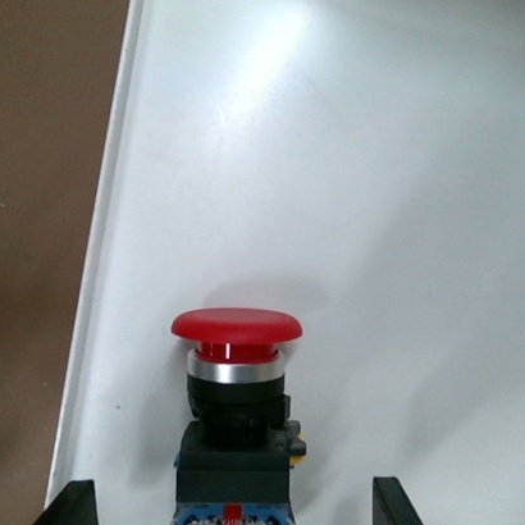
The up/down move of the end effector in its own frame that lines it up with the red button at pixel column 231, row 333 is 5 cm up.
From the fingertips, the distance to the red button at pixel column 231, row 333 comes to 6 cm.
